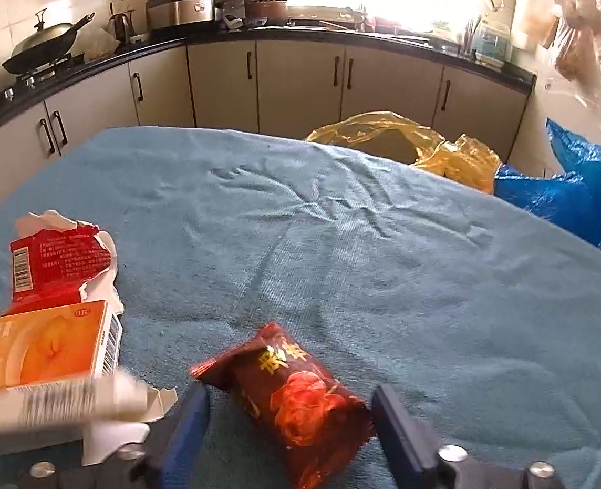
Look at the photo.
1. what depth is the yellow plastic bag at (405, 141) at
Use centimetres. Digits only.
68.8
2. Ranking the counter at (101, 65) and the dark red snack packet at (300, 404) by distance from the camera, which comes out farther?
counter
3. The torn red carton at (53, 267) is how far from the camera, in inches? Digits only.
6.4
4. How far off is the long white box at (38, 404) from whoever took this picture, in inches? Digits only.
2.7
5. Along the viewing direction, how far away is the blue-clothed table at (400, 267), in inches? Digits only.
7.7
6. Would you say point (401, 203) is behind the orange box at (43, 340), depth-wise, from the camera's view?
yes
